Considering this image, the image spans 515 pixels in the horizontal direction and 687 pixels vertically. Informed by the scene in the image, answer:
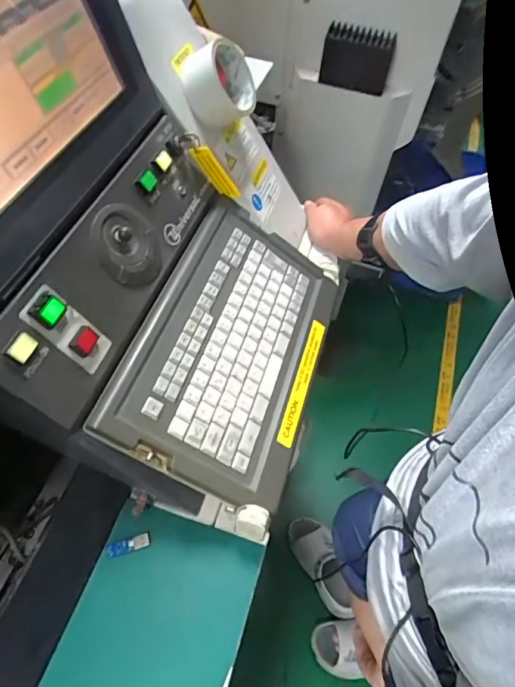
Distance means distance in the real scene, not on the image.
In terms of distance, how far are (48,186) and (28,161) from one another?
0.083 feet

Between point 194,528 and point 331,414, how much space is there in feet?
4.010

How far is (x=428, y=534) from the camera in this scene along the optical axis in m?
0.371

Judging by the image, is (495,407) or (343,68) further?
(343,68)

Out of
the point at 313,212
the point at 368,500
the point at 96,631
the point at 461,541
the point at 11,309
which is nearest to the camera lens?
the point at 461,541

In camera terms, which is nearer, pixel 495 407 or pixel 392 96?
pixel 495 407

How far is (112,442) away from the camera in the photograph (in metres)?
0.408

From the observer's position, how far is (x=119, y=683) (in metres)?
0.417

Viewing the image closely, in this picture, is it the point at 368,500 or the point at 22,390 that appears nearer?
the point at 22,390

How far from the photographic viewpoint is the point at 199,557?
1.562ft

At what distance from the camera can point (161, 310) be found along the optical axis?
18.79 inches

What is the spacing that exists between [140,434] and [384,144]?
2.675 feet

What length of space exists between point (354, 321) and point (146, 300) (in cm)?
126.0

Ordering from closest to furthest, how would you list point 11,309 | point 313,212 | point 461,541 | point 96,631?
1. point 461,541
2. point 11,309
3. point 96,631
4. point 313,212

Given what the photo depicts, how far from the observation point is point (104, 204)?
1.434 ft

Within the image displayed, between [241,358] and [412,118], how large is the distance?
0.708m

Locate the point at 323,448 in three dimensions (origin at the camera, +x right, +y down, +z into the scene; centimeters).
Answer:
(23.2, 36.7, 157.8)

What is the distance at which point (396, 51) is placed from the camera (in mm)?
820

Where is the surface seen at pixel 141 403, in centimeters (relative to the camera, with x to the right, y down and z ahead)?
(-11.0, 5.7, 43.1)

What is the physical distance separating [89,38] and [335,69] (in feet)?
1.829

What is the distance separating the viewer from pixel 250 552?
0.480 m

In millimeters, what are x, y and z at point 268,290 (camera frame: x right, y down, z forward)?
(14, -66, 568)

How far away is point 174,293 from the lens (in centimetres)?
49.3
